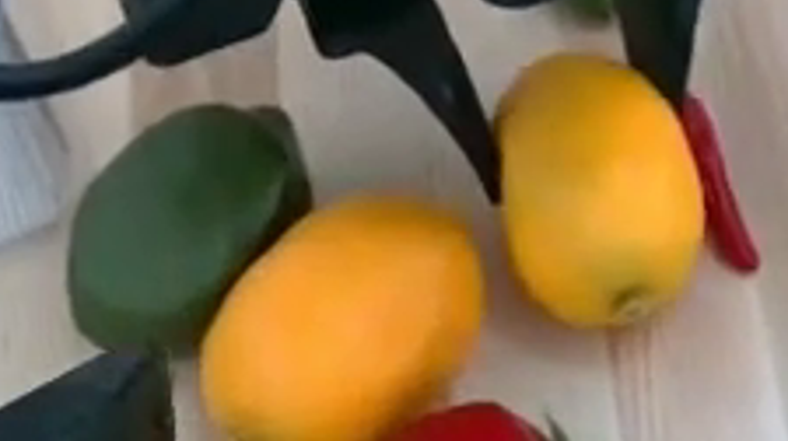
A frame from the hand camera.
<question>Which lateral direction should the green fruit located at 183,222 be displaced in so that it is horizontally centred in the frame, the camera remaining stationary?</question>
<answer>Right</answer>
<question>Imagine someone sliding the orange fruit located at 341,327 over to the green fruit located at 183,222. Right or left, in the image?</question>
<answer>Left</answer>
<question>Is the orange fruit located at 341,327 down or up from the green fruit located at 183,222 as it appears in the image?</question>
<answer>Down</answer>
